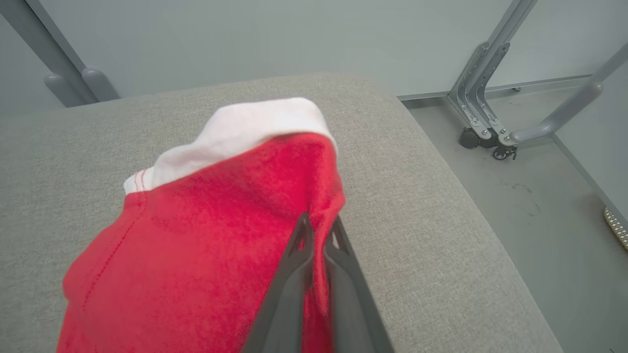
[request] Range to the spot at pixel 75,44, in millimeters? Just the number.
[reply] 413
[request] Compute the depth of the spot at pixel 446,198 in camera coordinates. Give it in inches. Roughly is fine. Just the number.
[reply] 9
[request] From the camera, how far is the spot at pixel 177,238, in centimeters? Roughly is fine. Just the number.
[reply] 15
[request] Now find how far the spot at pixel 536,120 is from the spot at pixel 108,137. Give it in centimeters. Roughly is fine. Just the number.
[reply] 115
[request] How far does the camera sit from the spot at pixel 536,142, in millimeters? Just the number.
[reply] 758
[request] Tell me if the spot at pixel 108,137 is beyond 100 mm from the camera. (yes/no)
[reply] yes
